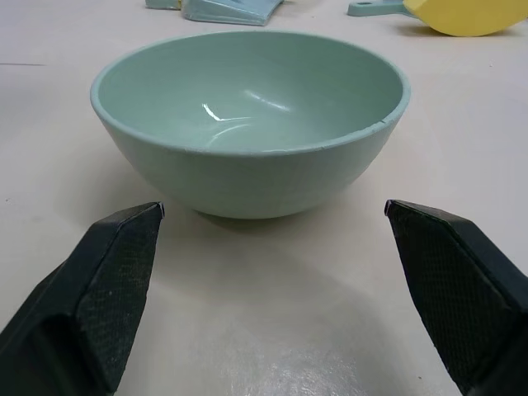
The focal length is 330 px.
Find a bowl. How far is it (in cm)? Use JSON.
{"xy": [247, 124], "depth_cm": 20.0}
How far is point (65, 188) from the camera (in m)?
0.178
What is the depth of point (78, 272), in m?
0.061
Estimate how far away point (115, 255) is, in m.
0.068
